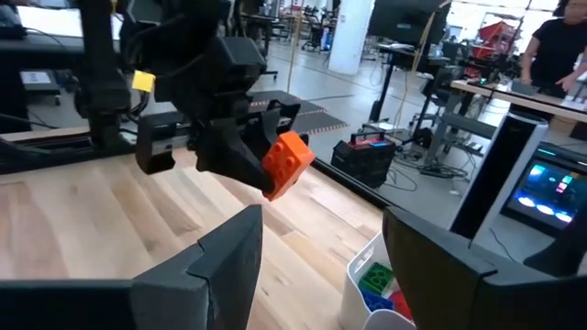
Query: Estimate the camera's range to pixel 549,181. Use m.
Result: 2.13
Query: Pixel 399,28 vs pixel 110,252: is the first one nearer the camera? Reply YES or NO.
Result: NO.
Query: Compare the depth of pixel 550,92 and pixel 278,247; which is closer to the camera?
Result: pixel 278,247
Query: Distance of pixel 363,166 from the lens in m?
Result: 2.20
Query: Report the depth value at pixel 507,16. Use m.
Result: 3.47
